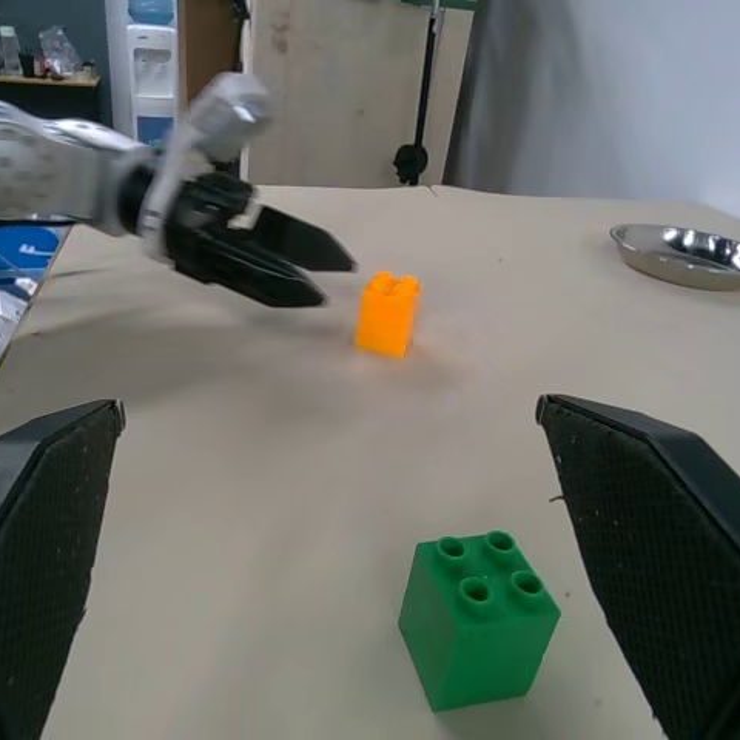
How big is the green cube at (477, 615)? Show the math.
True size ≈ 5.1 cm
Edge pixels: (463, 536), (494, 700)
Apparent size = √((494 - 463)² + (700 - 536)²) = 167 px
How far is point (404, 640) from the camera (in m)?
0.202
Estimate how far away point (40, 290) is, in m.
0.420
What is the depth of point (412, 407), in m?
0.329
